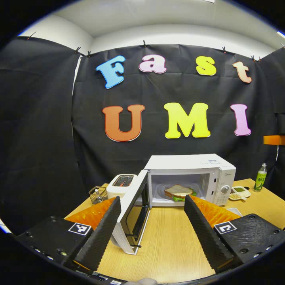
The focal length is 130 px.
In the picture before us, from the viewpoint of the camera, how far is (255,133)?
720mm

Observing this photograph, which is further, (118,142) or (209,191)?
(118,142)

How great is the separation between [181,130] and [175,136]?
0.061 meters

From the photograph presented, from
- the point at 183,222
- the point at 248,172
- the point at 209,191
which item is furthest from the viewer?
the point at 248,172

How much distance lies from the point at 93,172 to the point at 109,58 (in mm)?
1089

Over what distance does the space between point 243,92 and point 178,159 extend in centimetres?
89.6

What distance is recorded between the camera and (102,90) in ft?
2.855

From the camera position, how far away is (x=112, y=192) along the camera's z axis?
477 millimetres

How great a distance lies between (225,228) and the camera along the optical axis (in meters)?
0.054

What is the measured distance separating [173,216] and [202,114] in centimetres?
76.8

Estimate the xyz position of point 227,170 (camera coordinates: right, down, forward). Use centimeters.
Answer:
(33.9, 13.0, 41.7)

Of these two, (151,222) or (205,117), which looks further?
(205,117)

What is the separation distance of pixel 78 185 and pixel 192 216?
0.987 meters

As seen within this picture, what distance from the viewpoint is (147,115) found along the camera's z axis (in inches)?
34.04

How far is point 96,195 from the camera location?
55.2 centimetres

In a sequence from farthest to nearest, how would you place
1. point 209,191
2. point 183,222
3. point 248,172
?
point 248,172
point 209,191
point 183,222

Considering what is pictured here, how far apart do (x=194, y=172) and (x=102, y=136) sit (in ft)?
2.224

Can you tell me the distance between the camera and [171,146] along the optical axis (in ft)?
2.816

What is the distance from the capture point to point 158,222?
430 mm

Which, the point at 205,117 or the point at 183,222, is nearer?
the point at 183,222

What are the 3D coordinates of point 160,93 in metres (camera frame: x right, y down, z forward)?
(0.126, -0.404, 0.849)

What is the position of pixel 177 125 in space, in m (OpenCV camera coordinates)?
(0.245, -0.137, 0.847)

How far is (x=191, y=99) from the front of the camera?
32.46 inches
